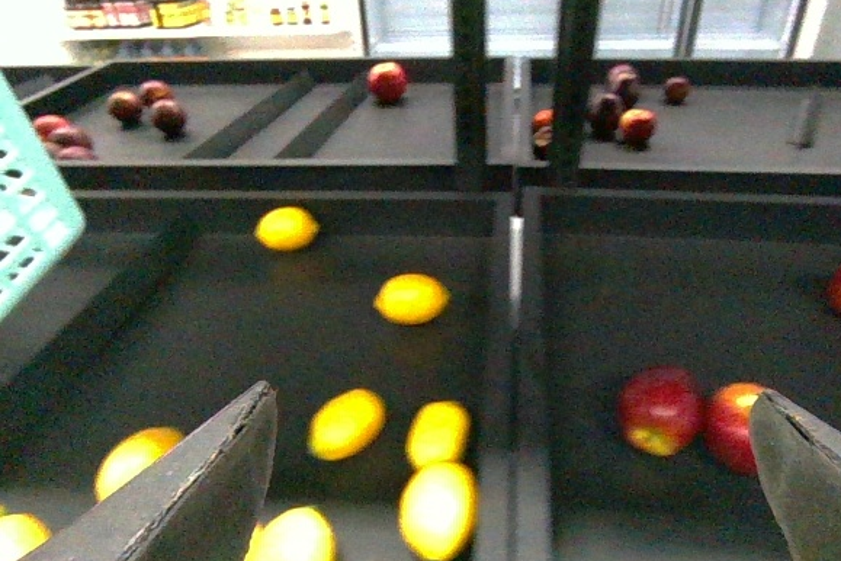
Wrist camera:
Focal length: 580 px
**Question:** In end-effector terms, how much left/right and up/down until the tool tip points at the lemons at x=437, y=509 in centimeters? Roughly is fine. Return JSON. Positive means left and up.
**Answer:** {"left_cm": 3, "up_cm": -32}

**Question:** Compute the distance along the gripper's forward axis from the finger tips to the lemons at x=437, y=509. In centimeters, please. Roughly is fine. Return JSON.
**Answer:** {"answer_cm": 23}

